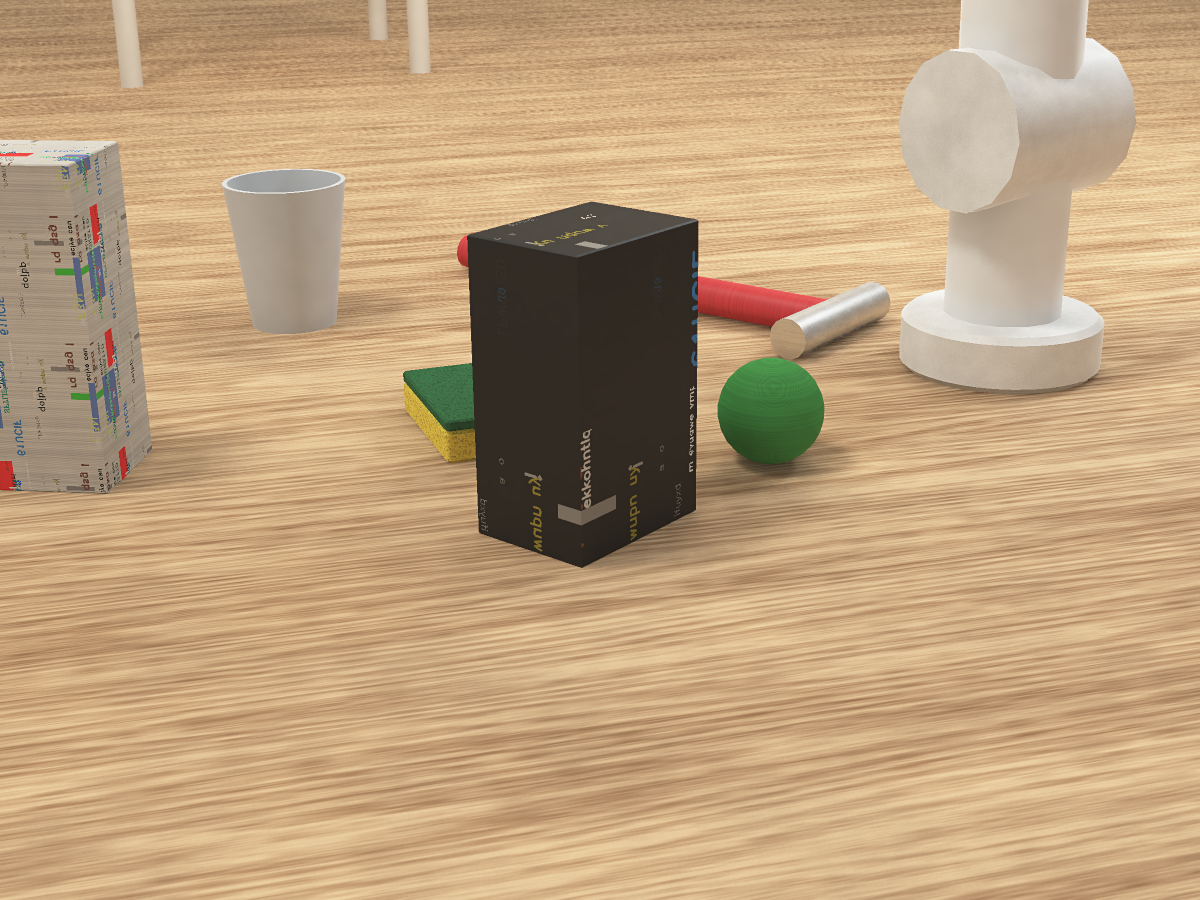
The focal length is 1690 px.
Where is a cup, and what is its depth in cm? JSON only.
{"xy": [288, 245], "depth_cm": 111.4}
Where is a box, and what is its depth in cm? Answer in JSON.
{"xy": [584, 377], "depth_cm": 75.3}
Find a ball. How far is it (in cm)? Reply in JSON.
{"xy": [771, 410], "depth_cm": 87.2}
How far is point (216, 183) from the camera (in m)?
1.616
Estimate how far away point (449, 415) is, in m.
0.911
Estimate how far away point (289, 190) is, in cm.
117.4
